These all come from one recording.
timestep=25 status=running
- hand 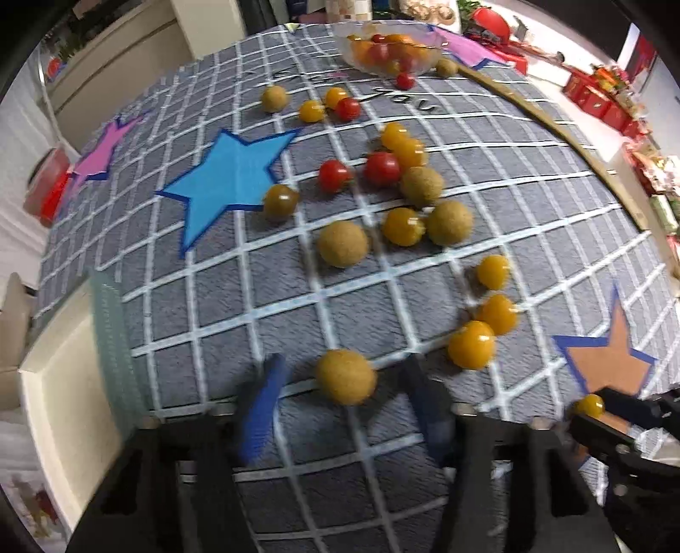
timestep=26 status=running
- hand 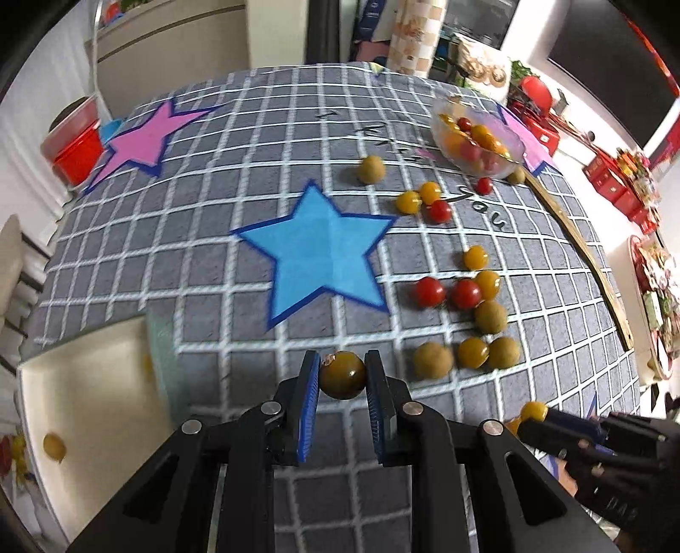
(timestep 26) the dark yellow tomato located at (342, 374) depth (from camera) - 11.0 centimetres.
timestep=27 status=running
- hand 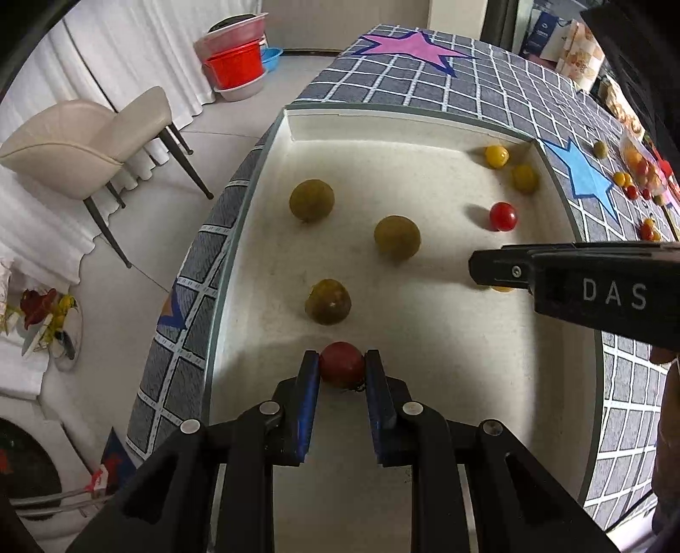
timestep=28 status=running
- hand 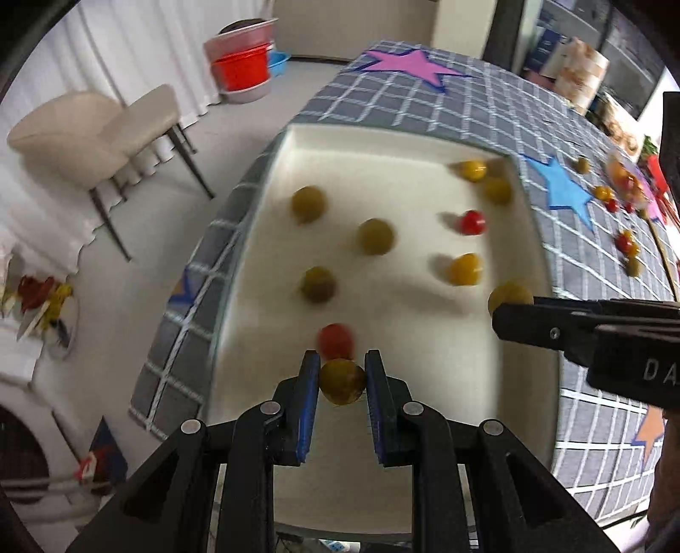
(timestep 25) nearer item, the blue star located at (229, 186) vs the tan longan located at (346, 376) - The tan longan.
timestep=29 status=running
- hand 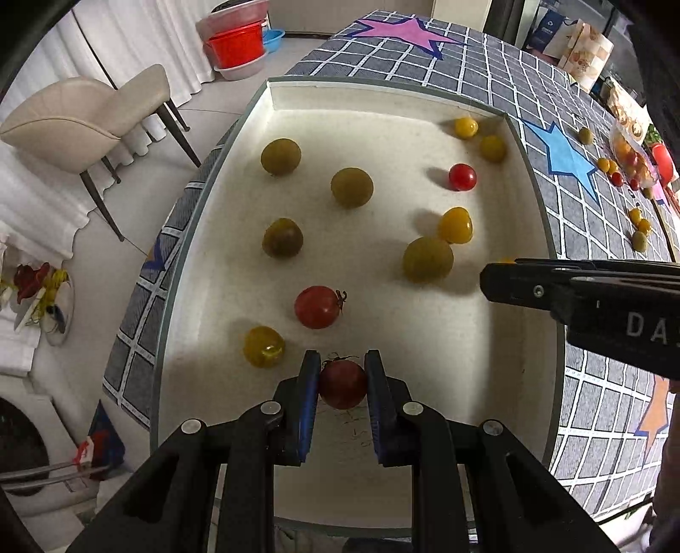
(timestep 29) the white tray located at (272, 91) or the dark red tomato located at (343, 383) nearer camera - The dark red tomato.
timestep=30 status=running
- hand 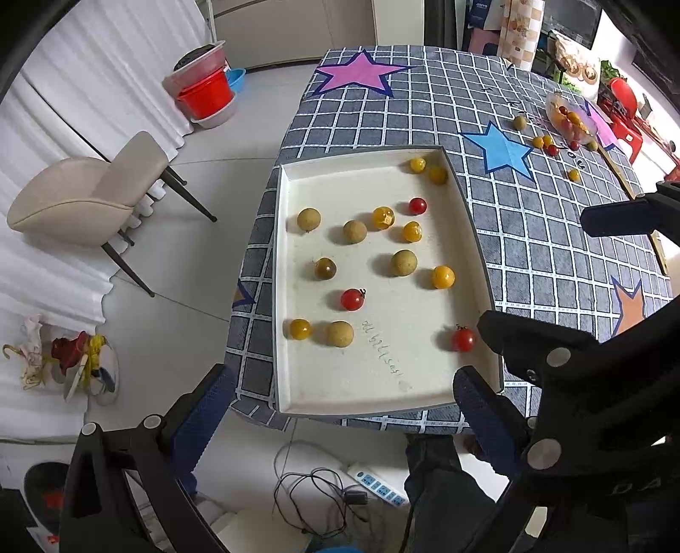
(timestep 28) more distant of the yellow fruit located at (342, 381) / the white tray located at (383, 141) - The white tray.
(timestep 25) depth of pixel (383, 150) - 17.1 centimetres.
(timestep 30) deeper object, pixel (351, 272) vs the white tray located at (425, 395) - Pixel (351, 272).
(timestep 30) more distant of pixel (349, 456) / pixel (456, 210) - Pixel (349, 456).
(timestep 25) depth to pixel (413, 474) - 10.6 centimetres.
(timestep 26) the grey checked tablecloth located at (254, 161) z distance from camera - 23.1 centimetres.
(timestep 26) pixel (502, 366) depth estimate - 15.8 centimetres.
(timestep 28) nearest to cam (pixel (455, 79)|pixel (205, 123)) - Pixel (455, 79).
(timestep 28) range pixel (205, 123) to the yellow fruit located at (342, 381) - 163.8 centimetres.
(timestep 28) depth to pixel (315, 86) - 122.9 centimetres.
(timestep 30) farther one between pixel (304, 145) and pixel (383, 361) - Pixel (304, 145).
